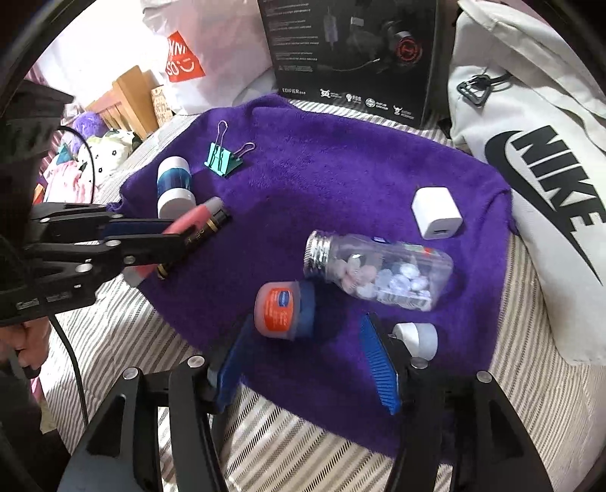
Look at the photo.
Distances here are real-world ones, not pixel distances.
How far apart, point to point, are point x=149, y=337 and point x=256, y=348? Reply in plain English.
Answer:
Best guess: 100 mm.
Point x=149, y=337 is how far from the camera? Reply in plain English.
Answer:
Its depth is about 149 mm.
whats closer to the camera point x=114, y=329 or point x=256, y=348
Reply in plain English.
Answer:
Should be point x=256, y=348.
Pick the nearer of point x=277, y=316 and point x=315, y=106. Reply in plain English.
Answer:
Point x=277, y=316, it seems.
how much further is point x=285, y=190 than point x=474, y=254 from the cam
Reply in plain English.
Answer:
It's 59 mm deeper.
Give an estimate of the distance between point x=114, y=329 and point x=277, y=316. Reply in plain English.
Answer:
Roughly 172 mm.
